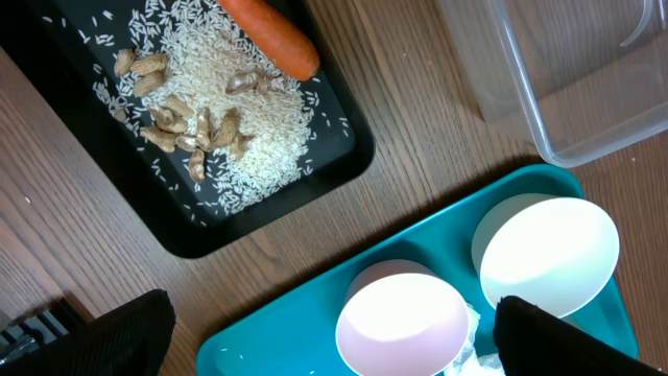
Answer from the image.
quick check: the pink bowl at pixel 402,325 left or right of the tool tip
Going by the photo, right.
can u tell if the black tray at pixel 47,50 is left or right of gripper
From what I can see, left.
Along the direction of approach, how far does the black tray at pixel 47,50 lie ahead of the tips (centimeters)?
Looks like 19 centimeters.
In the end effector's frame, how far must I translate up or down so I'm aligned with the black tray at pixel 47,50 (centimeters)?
Shift 6 centimeters up.
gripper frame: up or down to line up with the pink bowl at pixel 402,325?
It's down in the gripper's frame.
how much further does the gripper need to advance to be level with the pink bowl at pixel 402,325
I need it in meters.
Roughly 0.18 meters.
